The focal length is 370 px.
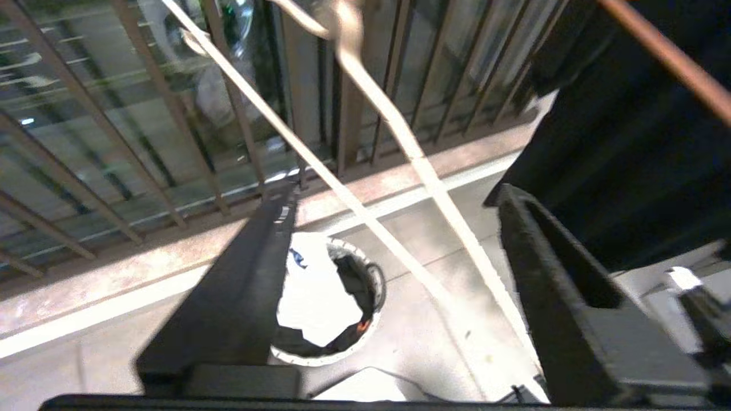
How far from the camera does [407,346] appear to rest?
132.3cm

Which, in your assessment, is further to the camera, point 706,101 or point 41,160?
point 41,160

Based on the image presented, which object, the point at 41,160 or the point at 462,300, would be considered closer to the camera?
the point at 41,160

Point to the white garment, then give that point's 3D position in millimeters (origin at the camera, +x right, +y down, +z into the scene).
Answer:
(317, 291), at (-132, 213, 959)

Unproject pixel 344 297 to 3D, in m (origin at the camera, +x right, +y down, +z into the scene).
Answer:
(-0.064, 0.238, 1.005)

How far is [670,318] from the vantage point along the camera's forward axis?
1360 millimetres

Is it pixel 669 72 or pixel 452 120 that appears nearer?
pixel 669 72

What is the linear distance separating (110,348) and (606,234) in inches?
56.72

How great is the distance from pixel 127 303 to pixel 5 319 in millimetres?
284

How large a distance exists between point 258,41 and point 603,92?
0.611 metres

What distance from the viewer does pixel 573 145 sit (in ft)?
2.309

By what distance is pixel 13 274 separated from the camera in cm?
95.3

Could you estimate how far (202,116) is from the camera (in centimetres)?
78.9

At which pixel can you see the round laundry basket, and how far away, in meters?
(319, 358), 0.974 meters

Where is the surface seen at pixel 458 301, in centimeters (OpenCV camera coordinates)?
(34.0, 34.9, 141.4)

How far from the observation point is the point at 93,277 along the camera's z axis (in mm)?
1036

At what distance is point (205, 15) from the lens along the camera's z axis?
60.0 cm

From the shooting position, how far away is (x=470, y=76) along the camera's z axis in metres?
1.083

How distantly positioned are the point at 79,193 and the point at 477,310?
1280 millimetres
